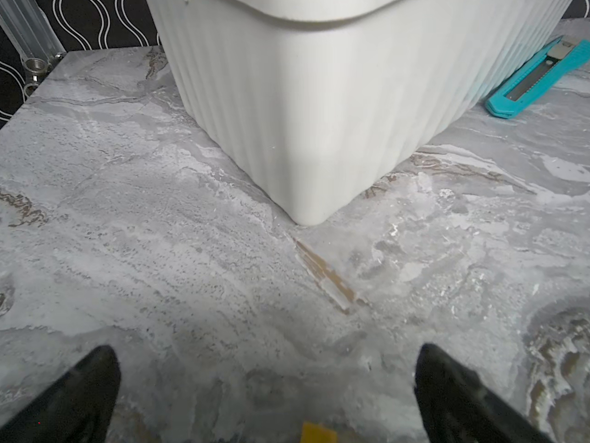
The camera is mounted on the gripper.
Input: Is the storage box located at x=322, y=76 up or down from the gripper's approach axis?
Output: up
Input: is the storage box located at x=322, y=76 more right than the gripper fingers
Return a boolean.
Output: true
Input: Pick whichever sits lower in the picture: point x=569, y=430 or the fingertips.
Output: point x=569, y=430
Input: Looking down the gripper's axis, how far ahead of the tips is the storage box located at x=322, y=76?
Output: 5.7 cm
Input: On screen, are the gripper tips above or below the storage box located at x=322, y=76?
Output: below
